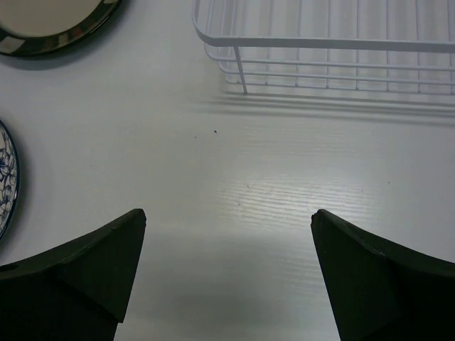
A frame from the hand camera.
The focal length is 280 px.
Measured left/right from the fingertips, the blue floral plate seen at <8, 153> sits 9.2 in to the left.
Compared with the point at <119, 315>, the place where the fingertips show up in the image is higher.
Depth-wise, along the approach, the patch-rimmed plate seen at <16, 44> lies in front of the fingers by 9.3 in.
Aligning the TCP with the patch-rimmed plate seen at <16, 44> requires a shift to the left.
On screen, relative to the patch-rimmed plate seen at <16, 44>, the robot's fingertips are lower.
